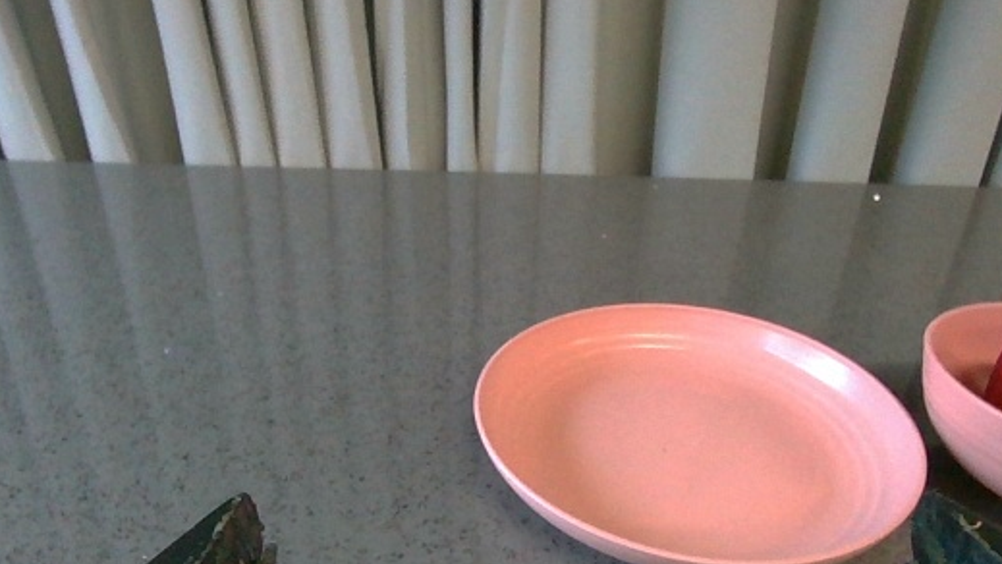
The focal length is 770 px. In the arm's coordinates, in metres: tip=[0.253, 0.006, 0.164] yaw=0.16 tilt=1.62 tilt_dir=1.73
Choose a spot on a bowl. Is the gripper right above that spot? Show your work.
Bowl: at (987, 437)
Going straight down, the gripper lands: below the picture
Gap right in the picture ≈ 0.185 m
Gap up in the picture ≈ 0.168 m
Picture right, in the arm's axes = (cos(yaw), sin(yaw)) = (cos(0.16), sin(0.16)) = (0.987, 0.159)
Picture up, in the arm's axes = (-sin(yaw), cos(yaw)) = (-0.159, 0.987)
Move = gap right × picture right + gap up × picture up = 0.185 × (0.987, 0.159) + 0.168 × (-0.159, 0.987) = (0.156, 0.195) m
New position = tip + move = (0.253, 0.006) + (0.156, 0.195) = (0.409, 0.201) m
Distance to move = √(0.156² + 0.195²) = 0.250 m
Lined up (within 0.02 m)? 0.250 ≥ 0.02, so no
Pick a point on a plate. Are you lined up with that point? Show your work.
Plate: at (697, 437)
Going straight down, the gripper lands: below the picture
Gap right in the picture ≈ 0.089 m
Gap up in the picture ≈ 0.223 m
Picture right, in the arm's axes = (cos(yaw), sin(yaw)) = (cos(0.16), sin(0.16)) = (0.987, 0.159)
Picture up, in the arm's axes = (-sin(yaw), cos(yaw)) = (-0.159, 0.987)
Move = gap right × picture right + gap up × picture up = 0.089 × (0.987, 0.159) + 0.223 × (-0.159, 0.987) = (0.052, 0.234) m
New position = tip + move = (0.253, 0.006) + (0.052, 0.234) = (0.305, 0.240) m
Distance to move = √(0.052² + 0.234²) = 0.240 m
Lined up (within 0.02 m)? 0.240 ≥ 0.02, so no
